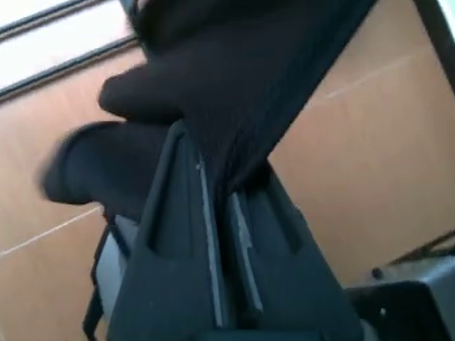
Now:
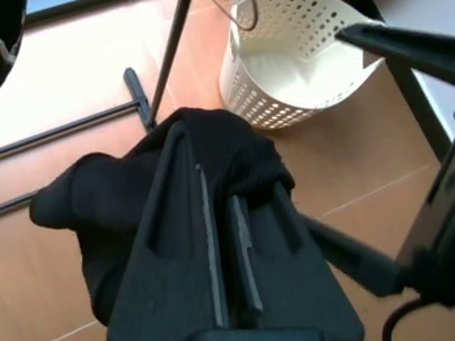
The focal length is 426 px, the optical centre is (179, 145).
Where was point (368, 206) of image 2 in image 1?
[359, 96]
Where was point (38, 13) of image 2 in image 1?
out of view
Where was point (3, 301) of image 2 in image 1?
out of view
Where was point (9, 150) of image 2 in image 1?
out of view
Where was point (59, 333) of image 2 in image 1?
[50, 226]
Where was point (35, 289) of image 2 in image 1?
[23, 185]
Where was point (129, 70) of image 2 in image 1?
out of view
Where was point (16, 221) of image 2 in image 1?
out of view
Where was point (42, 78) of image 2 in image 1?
out of view
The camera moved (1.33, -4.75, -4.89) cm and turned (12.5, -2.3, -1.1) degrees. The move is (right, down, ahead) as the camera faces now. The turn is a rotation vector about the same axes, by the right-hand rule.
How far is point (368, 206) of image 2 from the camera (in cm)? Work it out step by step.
In image 1: (359, 96)
Lens distortion: small
Without the rotation = (359, 96) rotated by (-12.5, 2.3, 1.1) degrees = (380, 193)
Disparity in y = 193 − 206 = -13 px
Pixels from centre = 193 − 145 = 48 px
Depth = (focal length × move down − pixels from centre × move ahead) / disparity = (426 × (-4.75) − 48 × (-4.89)) / (-13) = (-2023.5 − (-234.72)) / (-13) = -1788.78 / (-13) = 137.6 cm
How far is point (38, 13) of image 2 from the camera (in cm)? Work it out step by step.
In image 1: out of view, so can't triangulate
Depth ≈ 132.7 cm
